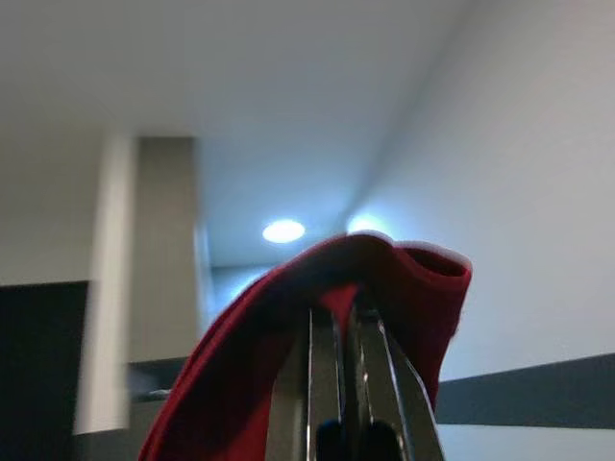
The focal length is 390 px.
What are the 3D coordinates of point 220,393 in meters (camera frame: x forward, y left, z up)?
(0.088, 0.020, -0.037)

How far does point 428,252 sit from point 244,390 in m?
0.063

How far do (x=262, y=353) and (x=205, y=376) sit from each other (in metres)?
0.014

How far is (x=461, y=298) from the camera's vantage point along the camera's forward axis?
10.1cm

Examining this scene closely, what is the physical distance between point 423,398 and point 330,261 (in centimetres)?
3.8

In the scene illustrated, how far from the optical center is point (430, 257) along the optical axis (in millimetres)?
114

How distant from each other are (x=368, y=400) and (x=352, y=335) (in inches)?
0.76

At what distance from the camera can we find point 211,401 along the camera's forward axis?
87 mm

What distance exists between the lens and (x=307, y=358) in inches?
3.12

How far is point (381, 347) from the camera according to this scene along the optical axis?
0.258 feet

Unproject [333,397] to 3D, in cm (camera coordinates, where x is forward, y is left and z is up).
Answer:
(6.9, -0.4, -3.0)

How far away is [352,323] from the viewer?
8.8 centimetres

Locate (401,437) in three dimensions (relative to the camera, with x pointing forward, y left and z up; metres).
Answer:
(0.061, -0.014, -0.033)

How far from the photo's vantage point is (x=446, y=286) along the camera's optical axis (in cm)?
9.9

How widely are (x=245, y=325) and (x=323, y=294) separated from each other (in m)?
0.020

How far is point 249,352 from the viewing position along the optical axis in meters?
0.093

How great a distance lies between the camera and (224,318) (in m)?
0.092
